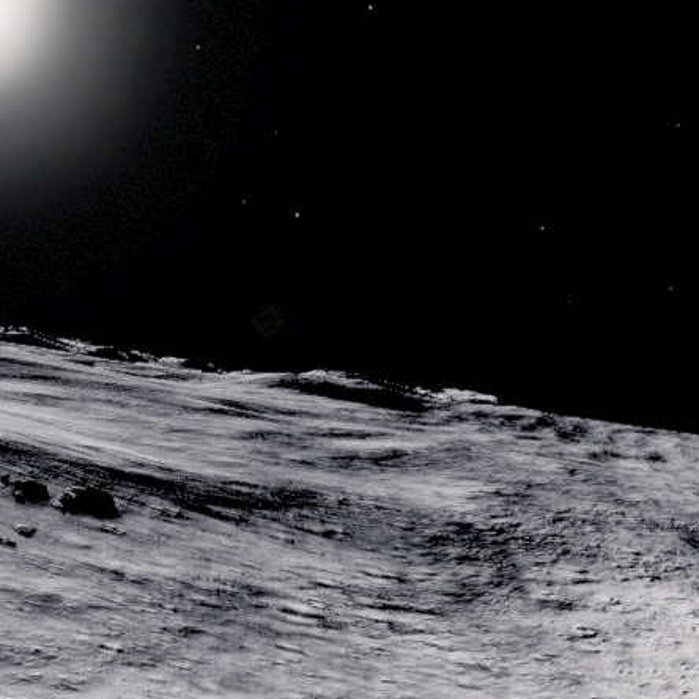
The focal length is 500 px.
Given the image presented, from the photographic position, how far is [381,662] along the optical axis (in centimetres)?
1421

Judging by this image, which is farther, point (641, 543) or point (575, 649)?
point (641, 543)

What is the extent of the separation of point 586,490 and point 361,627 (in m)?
56.4

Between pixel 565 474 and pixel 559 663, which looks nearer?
pixel 559 663

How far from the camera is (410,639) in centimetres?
1706

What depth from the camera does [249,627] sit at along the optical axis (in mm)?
13605

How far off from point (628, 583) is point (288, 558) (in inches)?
902

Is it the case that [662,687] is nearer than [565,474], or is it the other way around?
[662,687]

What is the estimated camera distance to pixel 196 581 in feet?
54.0

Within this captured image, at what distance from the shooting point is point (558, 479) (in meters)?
69.4

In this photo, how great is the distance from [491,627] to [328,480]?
2751 centimetres

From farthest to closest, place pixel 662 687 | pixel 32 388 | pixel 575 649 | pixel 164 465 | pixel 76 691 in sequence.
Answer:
pixel 32 388
pixel 164 465
pixel 575 649
pixel 662 687
pixel 76 691

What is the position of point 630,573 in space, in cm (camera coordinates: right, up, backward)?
(1946, -1580, -3301)

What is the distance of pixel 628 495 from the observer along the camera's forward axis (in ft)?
208

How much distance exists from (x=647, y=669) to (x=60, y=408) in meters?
61.5

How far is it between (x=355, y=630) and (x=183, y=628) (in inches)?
271

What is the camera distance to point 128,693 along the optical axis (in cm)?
803

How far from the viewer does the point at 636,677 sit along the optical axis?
1759 centimetres

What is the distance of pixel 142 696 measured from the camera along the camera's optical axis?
26.5 ft

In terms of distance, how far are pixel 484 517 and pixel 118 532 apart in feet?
109

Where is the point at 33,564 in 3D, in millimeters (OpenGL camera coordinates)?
(-8483, -5894, -12963)

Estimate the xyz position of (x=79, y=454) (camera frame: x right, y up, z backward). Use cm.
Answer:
(-1628, -663, -2992)

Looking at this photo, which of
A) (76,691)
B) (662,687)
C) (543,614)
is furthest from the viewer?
(543,614)
